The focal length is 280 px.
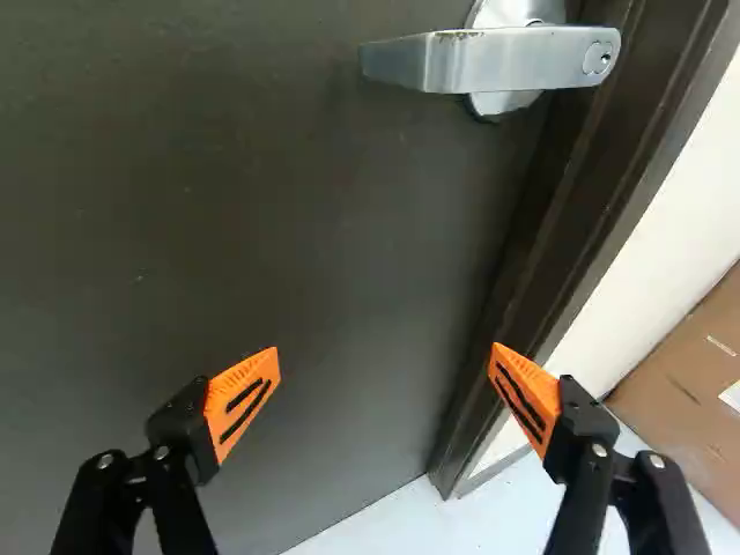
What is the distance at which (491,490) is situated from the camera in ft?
2.650

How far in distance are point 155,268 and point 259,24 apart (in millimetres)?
154

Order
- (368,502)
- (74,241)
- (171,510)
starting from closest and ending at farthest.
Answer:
(171,510), (74,241), (368,502)

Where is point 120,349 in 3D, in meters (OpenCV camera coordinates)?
(-0.191, 0.045, 0.201)

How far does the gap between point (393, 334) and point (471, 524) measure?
0.754 meters

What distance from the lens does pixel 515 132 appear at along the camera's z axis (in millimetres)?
237

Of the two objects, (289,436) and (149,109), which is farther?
(289,436)

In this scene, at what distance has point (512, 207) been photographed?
0.293 metres

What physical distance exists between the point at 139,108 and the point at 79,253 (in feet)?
0.302

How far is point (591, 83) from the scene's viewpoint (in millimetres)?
153

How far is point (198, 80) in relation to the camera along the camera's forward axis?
0.450 feet

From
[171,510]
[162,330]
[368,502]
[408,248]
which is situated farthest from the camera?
[368,502]

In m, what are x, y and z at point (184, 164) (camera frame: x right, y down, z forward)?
(-0.111, -0.070, 0.155)

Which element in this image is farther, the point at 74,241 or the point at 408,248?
the point at 408,248

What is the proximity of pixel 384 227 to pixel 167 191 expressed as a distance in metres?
0.150

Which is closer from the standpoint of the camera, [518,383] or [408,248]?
[518,383]

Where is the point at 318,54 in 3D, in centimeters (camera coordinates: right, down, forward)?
(-3.4, -13.0, 15.2)

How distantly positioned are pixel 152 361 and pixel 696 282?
89.5 centimetres

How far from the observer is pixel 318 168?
187 mm

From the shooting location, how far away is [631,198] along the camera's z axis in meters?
0.215

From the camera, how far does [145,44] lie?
0.400 ft

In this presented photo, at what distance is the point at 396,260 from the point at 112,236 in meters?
0.203

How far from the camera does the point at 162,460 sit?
0.322ft
